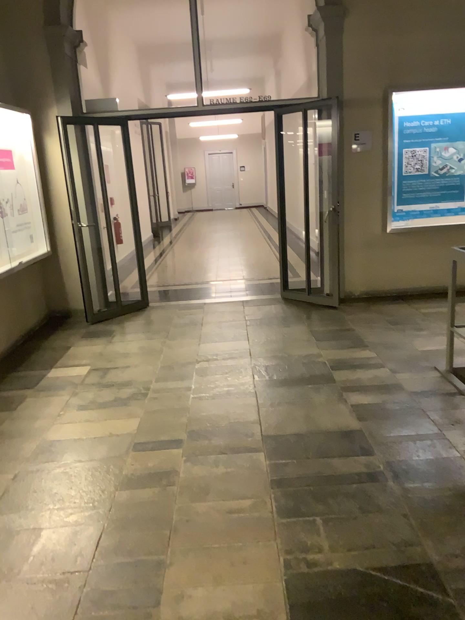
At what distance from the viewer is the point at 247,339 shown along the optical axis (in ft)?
15.5

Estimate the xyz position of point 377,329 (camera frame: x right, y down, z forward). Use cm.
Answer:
(135, 24, 477)

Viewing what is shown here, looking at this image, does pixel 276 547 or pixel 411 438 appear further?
pixel 411 438

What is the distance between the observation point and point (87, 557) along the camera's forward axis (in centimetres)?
212

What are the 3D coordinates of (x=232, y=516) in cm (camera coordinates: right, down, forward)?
(0, 96, 232)

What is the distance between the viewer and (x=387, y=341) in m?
4.45

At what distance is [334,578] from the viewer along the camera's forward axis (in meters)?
1.93

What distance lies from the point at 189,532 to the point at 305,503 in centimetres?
55

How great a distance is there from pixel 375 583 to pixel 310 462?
0.84 m

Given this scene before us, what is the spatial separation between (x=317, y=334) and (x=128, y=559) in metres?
2.99

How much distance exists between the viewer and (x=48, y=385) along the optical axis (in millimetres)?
3979

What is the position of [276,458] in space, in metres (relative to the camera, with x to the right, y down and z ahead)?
(0.24, 0.83, 2.77)

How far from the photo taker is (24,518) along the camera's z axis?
7.90 feet

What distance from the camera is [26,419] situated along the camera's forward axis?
342 cm

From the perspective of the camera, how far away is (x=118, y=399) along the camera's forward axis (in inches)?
143

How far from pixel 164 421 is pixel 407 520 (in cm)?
159

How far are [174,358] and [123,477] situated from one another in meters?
1.75

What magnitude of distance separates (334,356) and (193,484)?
1967 millimetres

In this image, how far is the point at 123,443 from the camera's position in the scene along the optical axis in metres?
3.03
